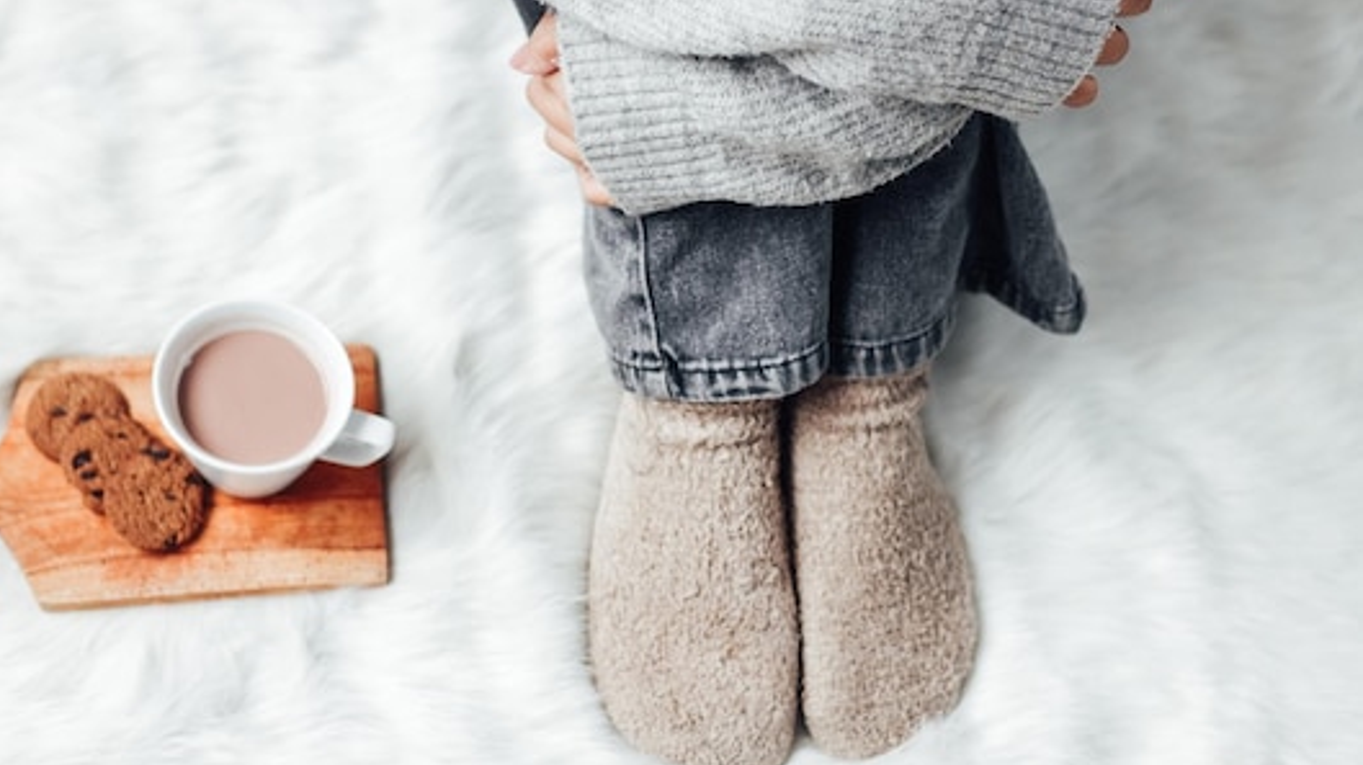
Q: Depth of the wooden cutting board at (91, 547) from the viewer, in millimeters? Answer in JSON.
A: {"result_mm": 1291}
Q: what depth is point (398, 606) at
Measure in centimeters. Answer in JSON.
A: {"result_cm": 130.1}
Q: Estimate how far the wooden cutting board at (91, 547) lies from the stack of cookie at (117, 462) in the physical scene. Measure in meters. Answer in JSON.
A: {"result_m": 0.044}
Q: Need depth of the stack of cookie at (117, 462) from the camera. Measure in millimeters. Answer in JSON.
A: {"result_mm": 1292}
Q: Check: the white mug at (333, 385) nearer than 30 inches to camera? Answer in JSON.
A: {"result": false}
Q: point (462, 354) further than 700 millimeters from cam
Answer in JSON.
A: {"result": true}
